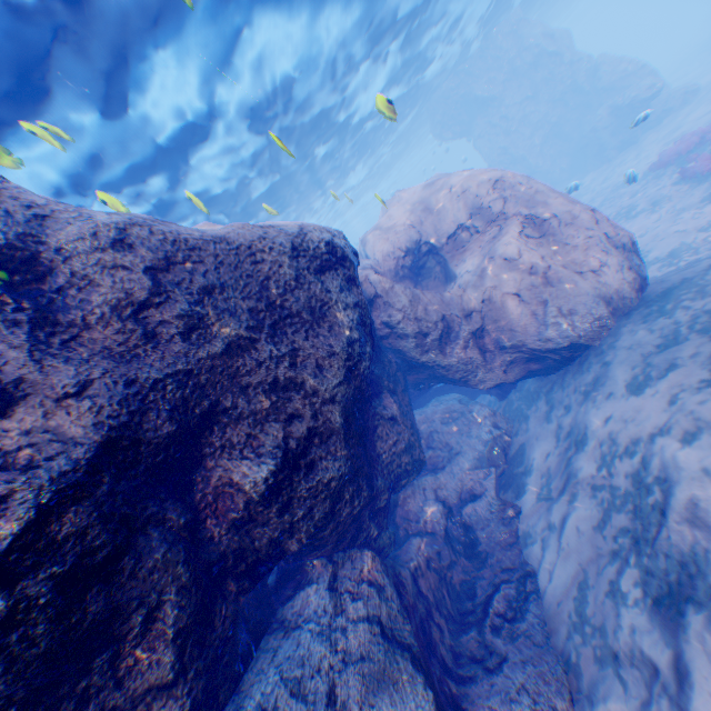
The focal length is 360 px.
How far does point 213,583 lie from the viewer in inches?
137

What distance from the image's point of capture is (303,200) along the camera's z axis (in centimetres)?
2723

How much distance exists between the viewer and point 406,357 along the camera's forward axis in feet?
25.8

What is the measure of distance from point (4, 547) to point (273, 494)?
210cm

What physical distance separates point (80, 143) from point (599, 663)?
545 inches

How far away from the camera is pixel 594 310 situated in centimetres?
706

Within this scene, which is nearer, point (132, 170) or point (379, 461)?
point (379, 461)

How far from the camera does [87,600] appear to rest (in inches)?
96.7

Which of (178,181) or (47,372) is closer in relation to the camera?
(47,372)

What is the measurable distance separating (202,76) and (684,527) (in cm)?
1386

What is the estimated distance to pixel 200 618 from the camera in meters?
3.18

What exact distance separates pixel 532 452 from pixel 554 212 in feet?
18.1

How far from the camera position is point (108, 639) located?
8.76ft

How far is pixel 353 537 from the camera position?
17.3 feet

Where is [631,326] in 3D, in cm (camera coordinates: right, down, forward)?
(506, -54, 652)

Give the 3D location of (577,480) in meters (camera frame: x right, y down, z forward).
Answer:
(3.52, 1.98, 5.64)

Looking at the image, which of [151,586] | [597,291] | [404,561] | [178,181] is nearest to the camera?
[151,586]

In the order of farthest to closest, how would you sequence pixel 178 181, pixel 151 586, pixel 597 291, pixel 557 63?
pixel 557 63
pixel 178 181
pixel 597 291
pixel 151 586

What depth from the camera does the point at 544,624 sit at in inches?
195

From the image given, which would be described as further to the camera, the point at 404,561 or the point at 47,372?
the point at 404,561

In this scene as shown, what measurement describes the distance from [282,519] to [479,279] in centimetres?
646

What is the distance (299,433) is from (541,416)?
5704 mm

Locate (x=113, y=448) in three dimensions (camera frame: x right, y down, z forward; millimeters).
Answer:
(-2005, 770, 2949)
